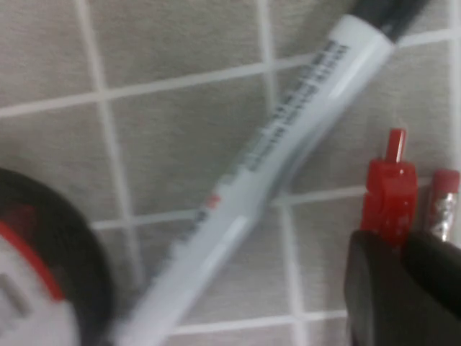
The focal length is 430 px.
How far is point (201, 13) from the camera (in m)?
0.124
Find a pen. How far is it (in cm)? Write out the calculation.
Pixel: (281, 137)
Opposite edges: (243, 151), (284, 181)
Size in the image = √((284 - 243)² + (181 - 151)²) = 51 px
True size ≈ 1.4 cm
Depth = focal length · true size / size in the image = 430 · 1.4 / 51 = 11.8 cm
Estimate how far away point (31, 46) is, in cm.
13.1
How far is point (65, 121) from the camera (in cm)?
13.5
